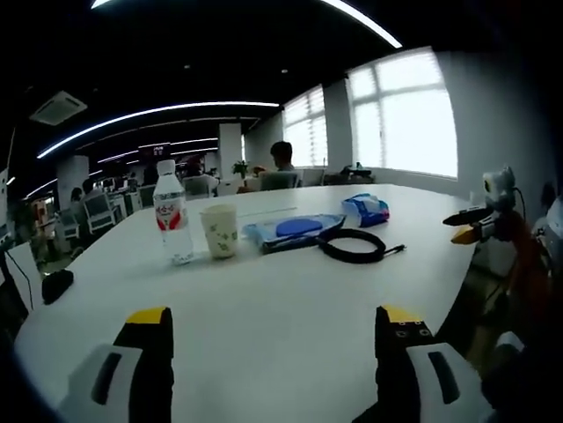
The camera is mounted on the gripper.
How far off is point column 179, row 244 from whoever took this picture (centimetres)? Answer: 27.8cm
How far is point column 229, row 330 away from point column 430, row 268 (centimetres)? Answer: 31.2cm
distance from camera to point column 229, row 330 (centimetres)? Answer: 15.8cm
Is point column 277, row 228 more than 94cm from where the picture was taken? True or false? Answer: false
